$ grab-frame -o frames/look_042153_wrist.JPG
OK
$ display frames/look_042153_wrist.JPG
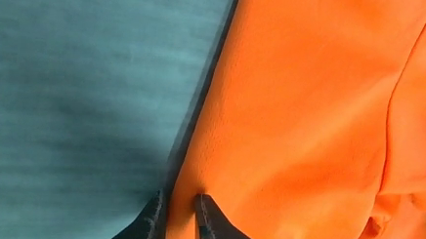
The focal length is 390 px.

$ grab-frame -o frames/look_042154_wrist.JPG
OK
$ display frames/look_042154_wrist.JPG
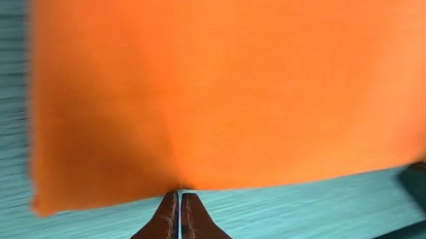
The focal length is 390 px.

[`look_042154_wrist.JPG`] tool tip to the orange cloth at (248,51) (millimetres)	61
